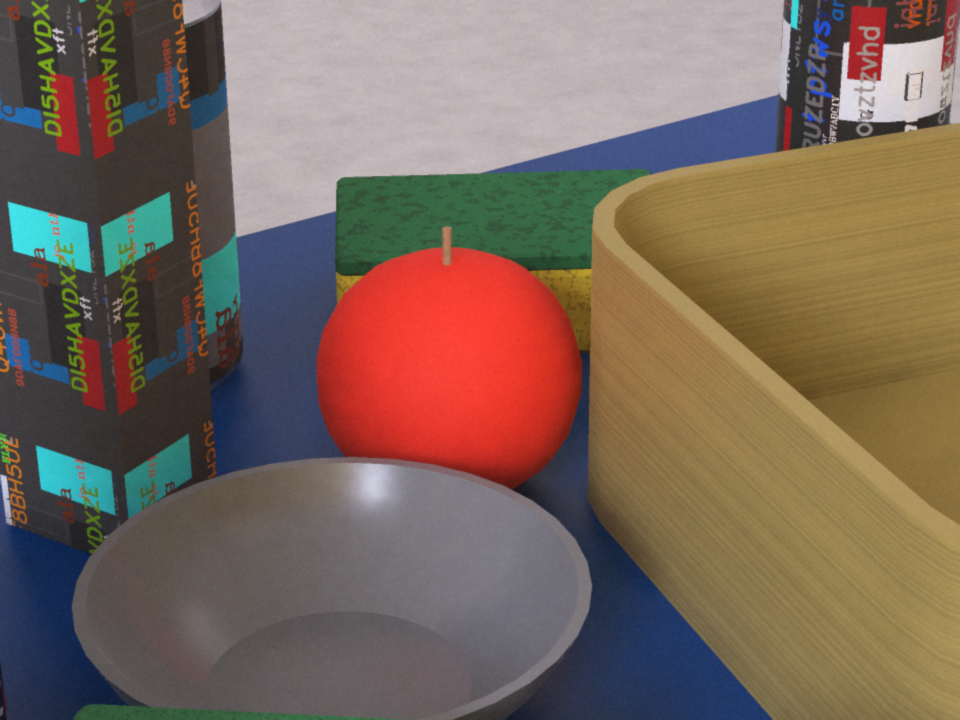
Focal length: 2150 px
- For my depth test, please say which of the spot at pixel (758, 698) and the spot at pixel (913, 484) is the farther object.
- the spot at pixel (913, 484)
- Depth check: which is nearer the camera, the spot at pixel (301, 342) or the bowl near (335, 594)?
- the bowl near (335, 594)
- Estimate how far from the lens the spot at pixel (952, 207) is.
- 0.631 meters
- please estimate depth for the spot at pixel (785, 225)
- 0.611 meters
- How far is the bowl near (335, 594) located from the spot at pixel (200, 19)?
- 0.172 meters
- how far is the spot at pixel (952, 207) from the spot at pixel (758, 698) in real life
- 0.189 meters
